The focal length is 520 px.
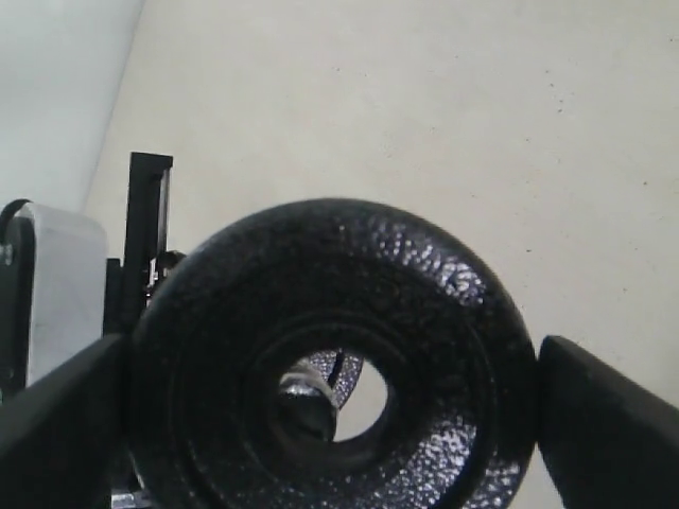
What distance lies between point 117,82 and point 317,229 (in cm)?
83.8

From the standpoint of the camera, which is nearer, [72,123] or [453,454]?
[453,454]

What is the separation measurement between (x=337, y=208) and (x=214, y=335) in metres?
0.033

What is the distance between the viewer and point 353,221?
10.0 cm

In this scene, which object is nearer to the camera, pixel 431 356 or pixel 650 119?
pixel 431 356

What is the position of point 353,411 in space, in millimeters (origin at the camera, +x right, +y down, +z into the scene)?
(11, 125, 367)

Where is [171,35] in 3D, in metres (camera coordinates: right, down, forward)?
(-0.224, -0.266, 0.708)

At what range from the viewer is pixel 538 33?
294 millimetres

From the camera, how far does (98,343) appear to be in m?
0.113

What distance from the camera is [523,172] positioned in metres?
0.290

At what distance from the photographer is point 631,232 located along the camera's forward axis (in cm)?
24.5

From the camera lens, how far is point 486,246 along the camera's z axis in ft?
0.991

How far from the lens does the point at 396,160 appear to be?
0.365 metres

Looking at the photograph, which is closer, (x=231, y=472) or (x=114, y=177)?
(x=231, y=472)

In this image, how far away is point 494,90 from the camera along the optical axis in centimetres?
31.1

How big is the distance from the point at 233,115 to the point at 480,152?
0.316m

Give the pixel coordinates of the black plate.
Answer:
[334,366]

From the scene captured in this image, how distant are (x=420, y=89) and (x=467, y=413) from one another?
288 millimetres
